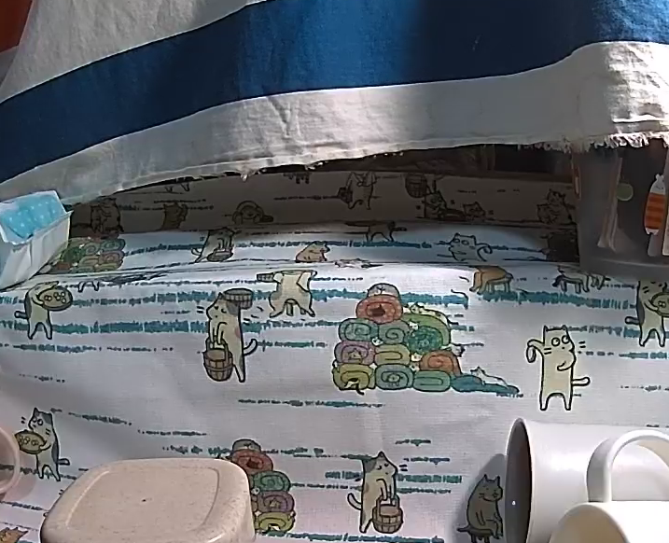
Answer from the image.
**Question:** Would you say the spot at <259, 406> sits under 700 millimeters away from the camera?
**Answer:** yes

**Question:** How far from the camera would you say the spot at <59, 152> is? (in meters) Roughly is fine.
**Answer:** 0.41 meters

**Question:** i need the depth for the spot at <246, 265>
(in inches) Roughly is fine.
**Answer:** 15 inches

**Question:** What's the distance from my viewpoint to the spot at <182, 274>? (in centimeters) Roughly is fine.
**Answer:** 36 centimeters

